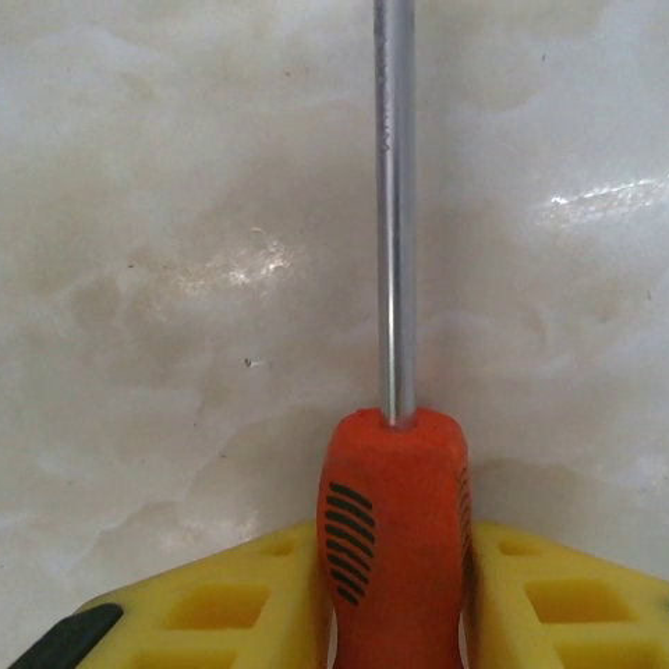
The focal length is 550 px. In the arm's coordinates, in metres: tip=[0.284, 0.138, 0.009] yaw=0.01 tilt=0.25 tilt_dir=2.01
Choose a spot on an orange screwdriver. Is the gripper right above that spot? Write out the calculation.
Orange screwdriver: pixel (396, 495)
Going straight down, the gripper lands at: (398, 547)
Gap right in the picture ~ 0.002 m
Gap up in the picture ~ 0.020 m
Picture right, in the arm's axes = (cos(yaw), sin(yaw)) = (cos(0.01), sin(0.01)) = (1.000, 0.010)
Picture up, in the arm's axes = (-sin(yaw), cos(yaw)) = (-0.010, 1.000)
Move = gap right * picture right + gap up * picture up = 0.002 * (1.000, 0.010) + 0.020 * (-0.010, 1.000) = (0.002, 0.020) m
Goal = tip + move = (0.284, 0.138) + (0.002, 0.020) = (0.286, 0.158) m
Length of the move = sqrt(0.002**2 + 0.020**2) = 0.02010 m
Lined up (within 0.02 m)? 0.02010 >= 0.02, so no
